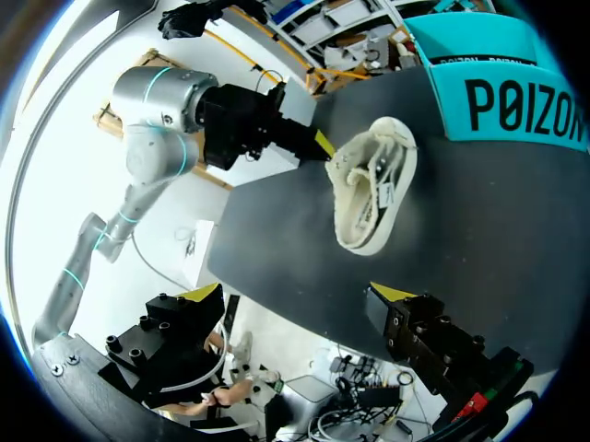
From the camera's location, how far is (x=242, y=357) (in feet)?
4.453

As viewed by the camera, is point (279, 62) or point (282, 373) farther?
point (279, 62)

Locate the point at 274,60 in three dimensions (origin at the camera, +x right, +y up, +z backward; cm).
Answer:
(-24.2, 175.5, -162.3)

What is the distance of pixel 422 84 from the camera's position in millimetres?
312

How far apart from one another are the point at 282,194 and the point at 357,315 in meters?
0.359

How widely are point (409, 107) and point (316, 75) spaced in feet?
6.783

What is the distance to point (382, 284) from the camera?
0.264m

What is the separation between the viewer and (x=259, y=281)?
0.460 metres

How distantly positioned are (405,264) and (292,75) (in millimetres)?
2360

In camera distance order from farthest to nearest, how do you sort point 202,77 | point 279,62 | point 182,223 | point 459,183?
point 279,62
point 182,223
point 459,183
point 202,77

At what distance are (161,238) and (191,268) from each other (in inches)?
13.75

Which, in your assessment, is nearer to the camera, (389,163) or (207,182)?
(389,163)

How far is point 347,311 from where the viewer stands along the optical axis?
0.933 ft

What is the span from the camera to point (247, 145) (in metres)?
0.238

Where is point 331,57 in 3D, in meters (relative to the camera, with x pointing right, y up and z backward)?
(0.456, 2.088, -1.853)

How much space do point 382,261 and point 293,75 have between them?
2334 millimetres

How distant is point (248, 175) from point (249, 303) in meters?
1.324

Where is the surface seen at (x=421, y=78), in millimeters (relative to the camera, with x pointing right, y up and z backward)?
(316, 353, -317)

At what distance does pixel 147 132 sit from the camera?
7.87 inches

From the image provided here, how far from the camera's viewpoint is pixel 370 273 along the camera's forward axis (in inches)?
11.20

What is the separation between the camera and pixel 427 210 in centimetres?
25.2

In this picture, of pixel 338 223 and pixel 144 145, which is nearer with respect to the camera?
pixel 144 145

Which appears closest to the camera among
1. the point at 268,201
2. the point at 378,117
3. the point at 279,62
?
the point at 378,117
